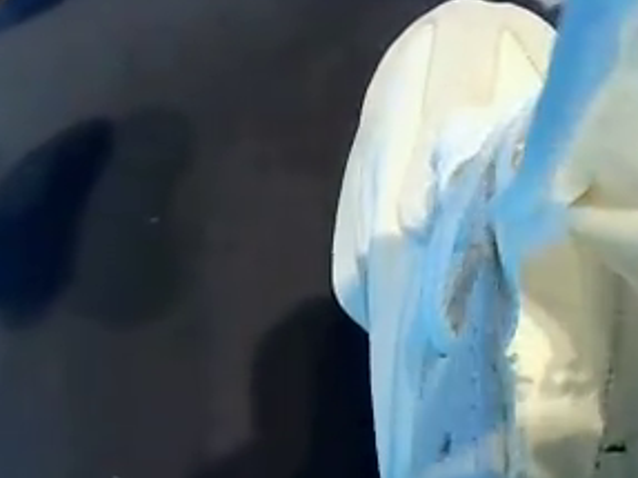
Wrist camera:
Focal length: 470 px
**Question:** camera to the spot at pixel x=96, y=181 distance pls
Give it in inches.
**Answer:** 8.3 inches.

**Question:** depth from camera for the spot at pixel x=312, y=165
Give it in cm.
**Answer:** 19.1 centimeters.

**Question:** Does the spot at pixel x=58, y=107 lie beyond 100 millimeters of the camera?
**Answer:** Yes.

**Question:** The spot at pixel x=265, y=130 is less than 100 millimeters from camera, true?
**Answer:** No.

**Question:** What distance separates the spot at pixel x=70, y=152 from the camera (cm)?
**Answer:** 22.2 centimeters.

